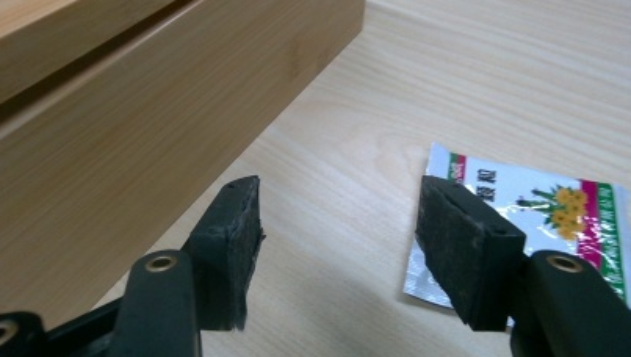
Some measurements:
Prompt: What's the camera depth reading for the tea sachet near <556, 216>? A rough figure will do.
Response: roughly 134 mm

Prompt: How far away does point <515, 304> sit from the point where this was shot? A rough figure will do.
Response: roughly 69 mm

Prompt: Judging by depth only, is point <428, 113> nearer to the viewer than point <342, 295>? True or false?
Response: false

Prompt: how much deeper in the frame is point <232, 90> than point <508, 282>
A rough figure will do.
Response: roughly 65 mm

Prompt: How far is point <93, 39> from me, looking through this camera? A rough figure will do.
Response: roughly 81 mm

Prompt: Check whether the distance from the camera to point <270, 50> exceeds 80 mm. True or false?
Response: true

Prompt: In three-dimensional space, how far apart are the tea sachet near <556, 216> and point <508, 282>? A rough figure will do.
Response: roughly 83 mm

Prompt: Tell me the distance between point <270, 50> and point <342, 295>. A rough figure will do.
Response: roughly 104 mm

